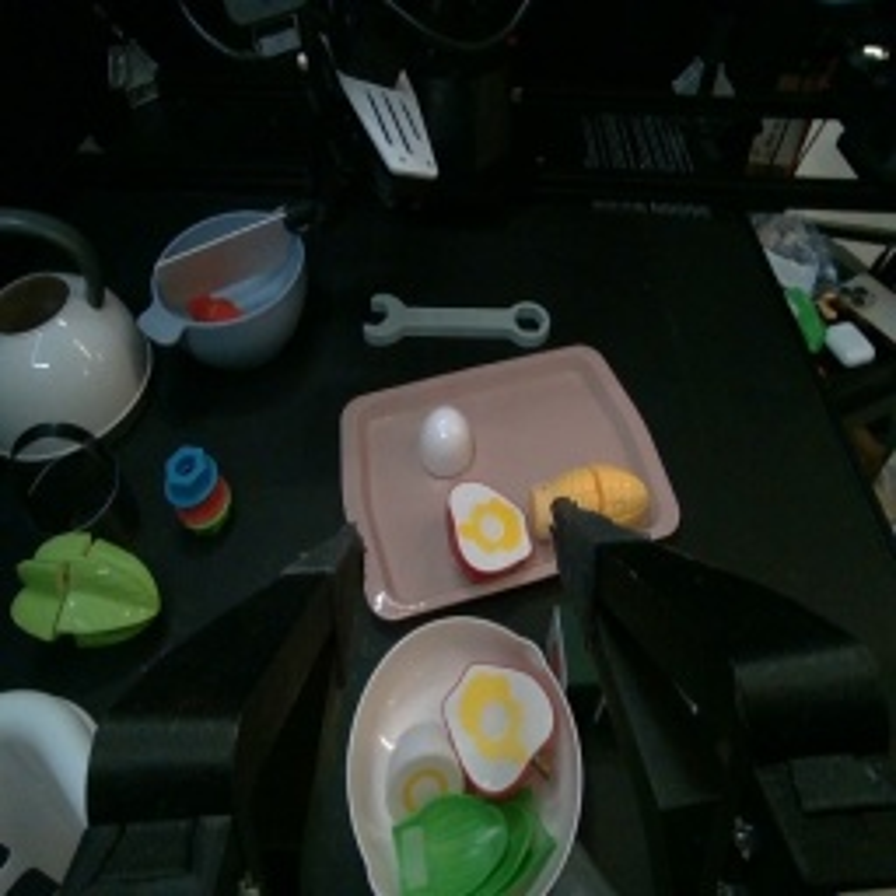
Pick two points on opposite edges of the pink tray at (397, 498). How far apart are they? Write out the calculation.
Physical span ~ 22.9 cm
Edge pixels: (348, 517), (649, 436)
Span in the image = sqrt((649 - 348)**2 + (517 - 436)**2) = 312 px
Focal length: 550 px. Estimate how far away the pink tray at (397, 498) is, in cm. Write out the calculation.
Distance from the camera = focal length * physical span / span in the image = 550 * 22.9 / 312 = 40.4 cm
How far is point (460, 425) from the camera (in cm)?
40.2
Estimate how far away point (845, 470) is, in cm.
41.1
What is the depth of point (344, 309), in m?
0.508
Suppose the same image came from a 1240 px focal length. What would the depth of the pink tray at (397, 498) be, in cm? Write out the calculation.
Distance from the camera = focal length * physical span / span in the image = 1240 * 22.9 / 312 = 91.0 cm
